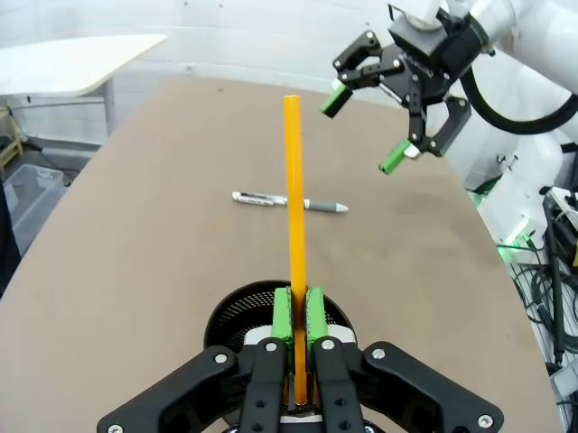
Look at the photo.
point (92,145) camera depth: 171.5 cm
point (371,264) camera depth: 34.3 cm
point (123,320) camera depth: 25.0 cm
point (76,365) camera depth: 21.0 cm
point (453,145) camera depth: 158.4 cm
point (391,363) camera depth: 9.0 cm
